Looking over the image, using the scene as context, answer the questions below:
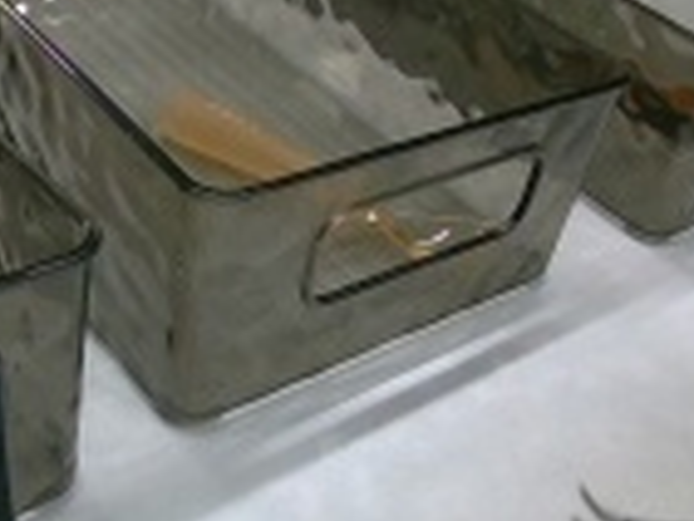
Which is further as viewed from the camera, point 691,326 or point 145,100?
point 145,100

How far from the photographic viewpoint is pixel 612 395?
32.1 cm

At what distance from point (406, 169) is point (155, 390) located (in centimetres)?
8.7

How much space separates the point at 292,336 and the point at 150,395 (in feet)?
0.136

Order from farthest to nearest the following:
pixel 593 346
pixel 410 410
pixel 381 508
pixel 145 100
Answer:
pixel 145 100 → pixel 593 346 → pixel 410 410 → pixel 381 508

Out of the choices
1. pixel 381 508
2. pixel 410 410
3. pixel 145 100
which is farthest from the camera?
pixel 145 100

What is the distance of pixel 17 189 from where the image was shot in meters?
0.233

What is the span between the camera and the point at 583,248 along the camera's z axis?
381 millimetres

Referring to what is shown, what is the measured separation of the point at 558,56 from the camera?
1.105 feet

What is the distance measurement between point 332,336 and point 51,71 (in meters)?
0.101

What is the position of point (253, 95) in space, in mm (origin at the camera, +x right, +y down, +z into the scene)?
(-36, -63, 417)

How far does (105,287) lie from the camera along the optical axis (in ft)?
0.936

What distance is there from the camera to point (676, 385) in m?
0.330

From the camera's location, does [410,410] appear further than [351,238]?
No

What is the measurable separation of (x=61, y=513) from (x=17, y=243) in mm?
65

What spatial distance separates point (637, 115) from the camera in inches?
14.81

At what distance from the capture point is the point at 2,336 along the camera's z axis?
0.206m

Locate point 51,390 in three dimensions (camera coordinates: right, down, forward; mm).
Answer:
(-63, 28, 227)

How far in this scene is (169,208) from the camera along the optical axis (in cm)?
24.4

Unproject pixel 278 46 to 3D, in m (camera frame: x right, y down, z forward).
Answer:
(-0.029, -0.088, 0.450)

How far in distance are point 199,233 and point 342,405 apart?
0.080 metres

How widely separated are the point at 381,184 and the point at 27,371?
9.6 cm

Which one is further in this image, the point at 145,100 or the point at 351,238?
the point at 145,100
